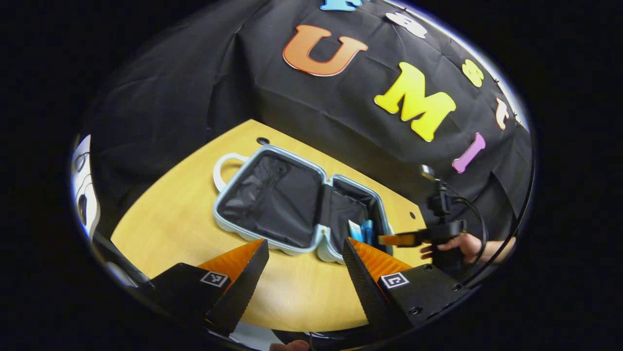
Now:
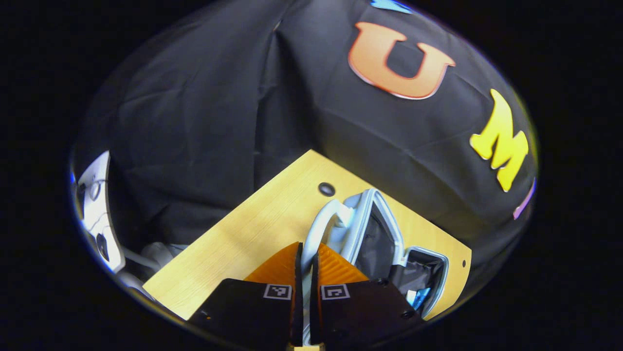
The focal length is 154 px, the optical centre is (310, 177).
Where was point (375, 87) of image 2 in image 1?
[299, 70]
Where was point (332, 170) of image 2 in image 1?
[266, 133]
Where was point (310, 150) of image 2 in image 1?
[250, 119]
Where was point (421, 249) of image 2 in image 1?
[343, 178]
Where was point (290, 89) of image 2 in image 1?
[238, 75]
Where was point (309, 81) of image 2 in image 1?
[252, 69]
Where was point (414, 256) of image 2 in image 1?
[343, 188]
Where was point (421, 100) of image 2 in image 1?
[332, 76]
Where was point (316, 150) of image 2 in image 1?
[255, 119]
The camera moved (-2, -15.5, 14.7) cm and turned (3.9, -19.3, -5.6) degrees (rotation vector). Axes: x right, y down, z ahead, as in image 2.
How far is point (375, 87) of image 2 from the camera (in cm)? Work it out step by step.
Same point in image 1: (299, 70)
Lens distortion: too large to triangulate
Estimated depth ≈ 32.2 cm
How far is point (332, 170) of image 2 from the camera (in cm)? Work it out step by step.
Same point in image 1: (266, 133)
Lens distortion: too large to triangulate
Estimated depth ≈ 49.4 cm
